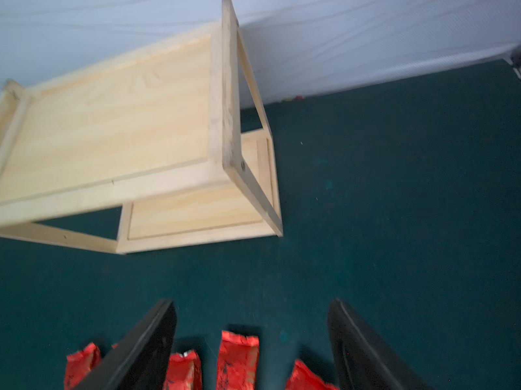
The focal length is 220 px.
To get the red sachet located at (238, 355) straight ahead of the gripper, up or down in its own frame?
down
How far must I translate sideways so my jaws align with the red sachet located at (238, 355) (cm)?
1.2 left
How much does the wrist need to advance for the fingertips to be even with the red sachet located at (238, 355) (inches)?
4.2
